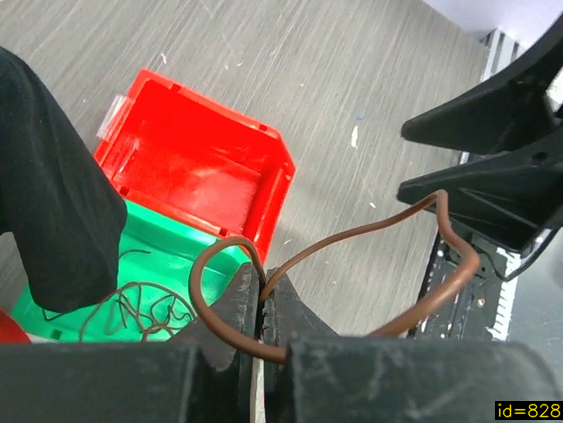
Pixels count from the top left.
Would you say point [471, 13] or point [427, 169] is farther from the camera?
Point [471, 13].

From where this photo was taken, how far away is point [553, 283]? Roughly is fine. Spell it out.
Six hundred one millimetres.

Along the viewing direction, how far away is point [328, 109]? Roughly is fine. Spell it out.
Five hundred forty-four millimetres.

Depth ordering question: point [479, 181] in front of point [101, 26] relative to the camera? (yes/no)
Yes.

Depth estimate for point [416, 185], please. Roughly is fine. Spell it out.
Two hundred sixty-three millimetres.

